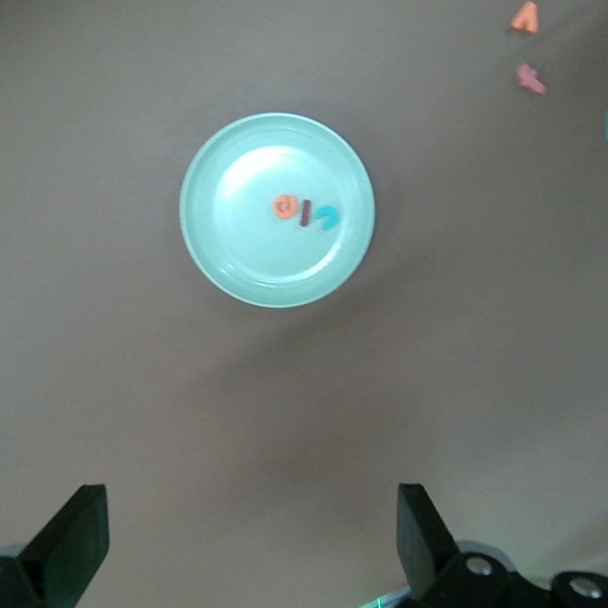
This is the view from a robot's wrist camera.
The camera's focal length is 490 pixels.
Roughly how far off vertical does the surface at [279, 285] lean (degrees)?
70
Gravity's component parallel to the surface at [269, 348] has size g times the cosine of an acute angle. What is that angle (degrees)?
90
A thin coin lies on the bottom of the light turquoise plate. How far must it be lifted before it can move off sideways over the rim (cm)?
1.8
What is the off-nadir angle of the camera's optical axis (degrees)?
15
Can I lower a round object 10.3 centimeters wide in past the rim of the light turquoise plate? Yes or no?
yes
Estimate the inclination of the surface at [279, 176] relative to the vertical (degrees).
89
